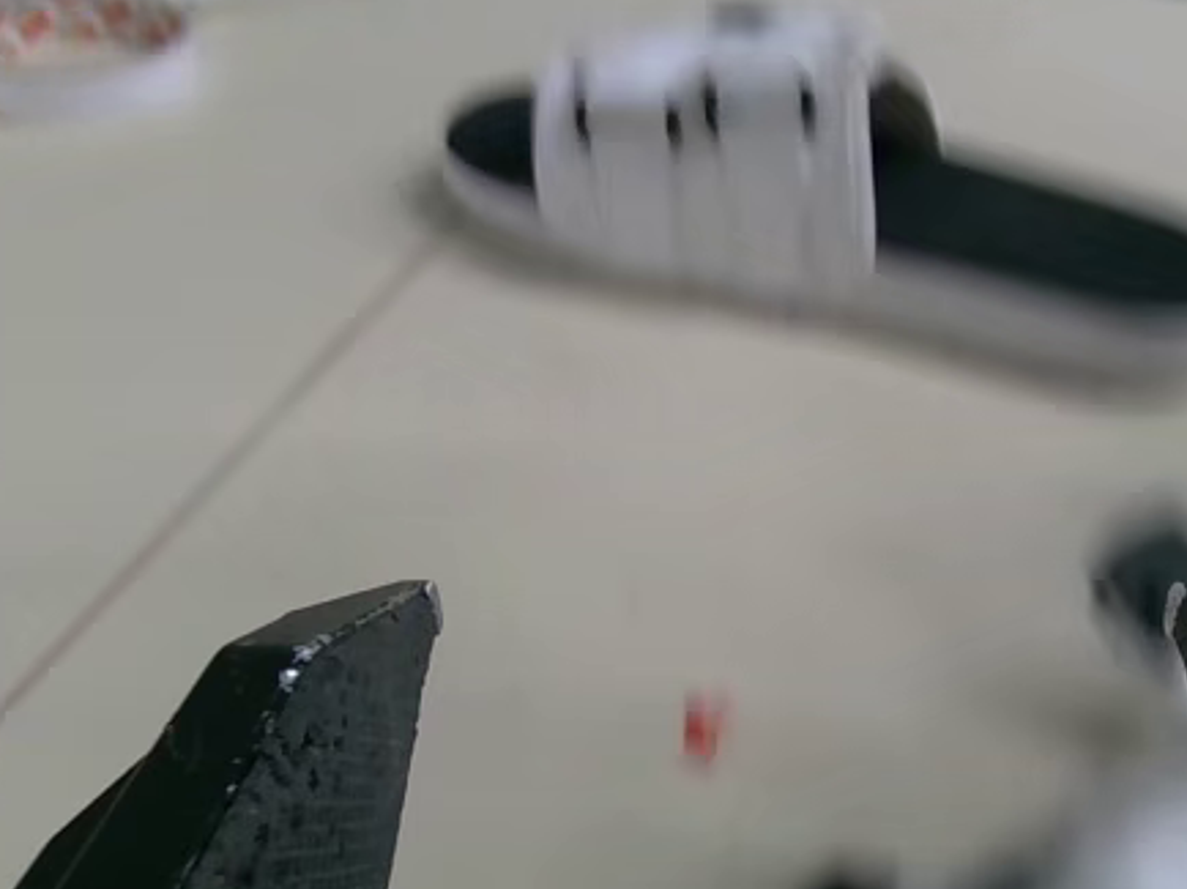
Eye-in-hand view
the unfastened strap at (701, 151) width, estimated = 9.7 cm
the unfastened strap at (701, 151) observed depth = 30.4 cm
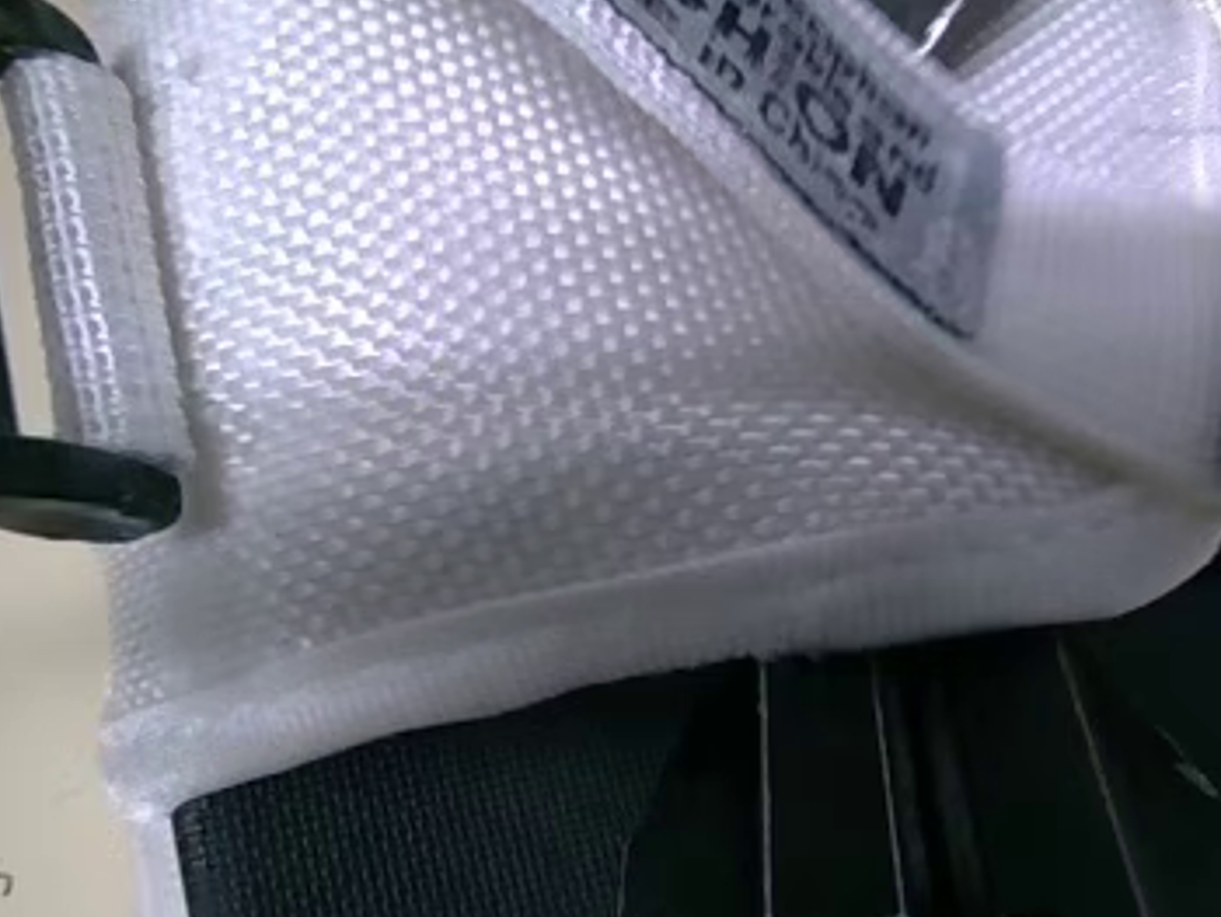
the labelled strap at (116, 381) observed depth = 7.3 cm
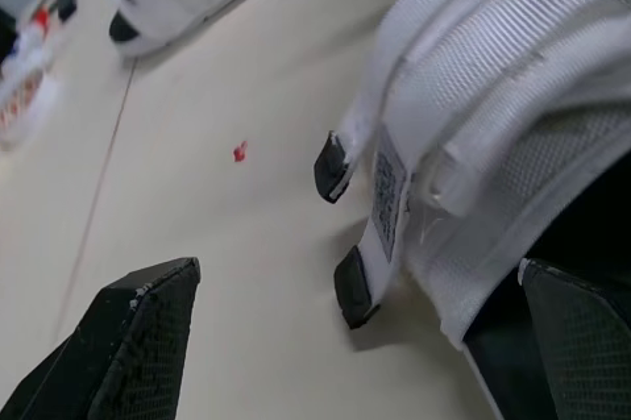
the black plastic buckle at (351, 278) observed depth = 16.7 cm
